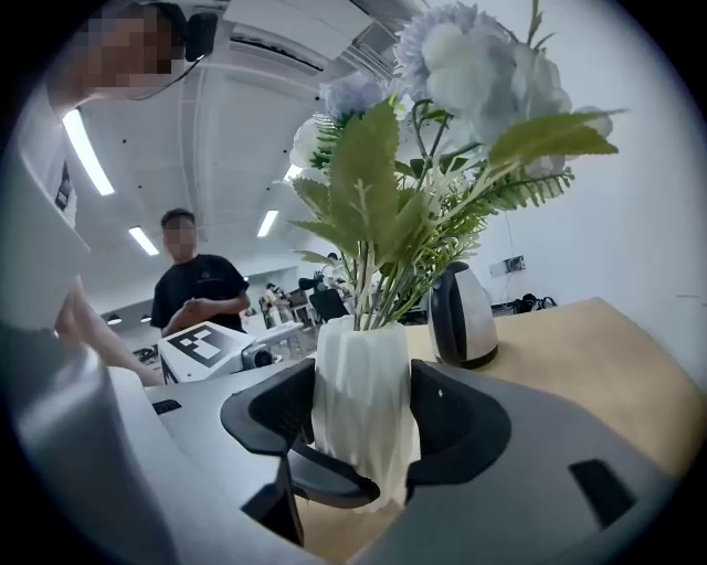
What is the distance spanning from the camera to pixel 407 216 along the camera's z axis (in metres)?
0.078

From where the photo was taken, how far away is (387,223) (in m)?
0.078

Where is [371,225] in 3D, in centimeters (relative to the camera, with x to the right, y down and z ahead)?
(0.7, -2.6, 7.8)

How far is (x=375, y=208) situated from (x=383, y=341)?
64 mm

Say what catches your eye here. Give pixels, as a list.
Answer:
- black shirt [200, 288]

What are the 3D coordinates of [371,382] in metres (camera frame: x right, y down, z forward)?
(0.007, 0.049, 0.072)

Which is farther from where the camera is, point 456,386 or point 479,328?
point 479,328

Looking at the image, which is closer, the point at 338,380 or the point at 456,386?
the point at 456,386

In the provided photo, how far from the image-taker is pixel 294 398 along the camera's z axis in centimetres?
6.5

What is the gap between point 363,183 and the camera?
69 millimetres

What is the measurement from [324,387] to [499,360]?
311 millimetres

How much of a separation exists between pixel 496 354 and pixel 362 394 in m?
0.315

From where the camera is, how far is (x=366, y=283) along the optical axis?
9.1 cm

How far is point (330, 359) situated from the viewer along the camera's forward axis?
7.9cm

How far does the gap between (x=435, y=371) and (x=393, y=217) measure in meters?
0.075

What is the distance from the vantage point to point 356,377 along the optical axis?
2.86 inches

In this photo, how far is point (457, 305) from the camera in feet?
0.857

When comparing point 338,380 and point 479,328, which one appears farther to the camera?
point 479,328
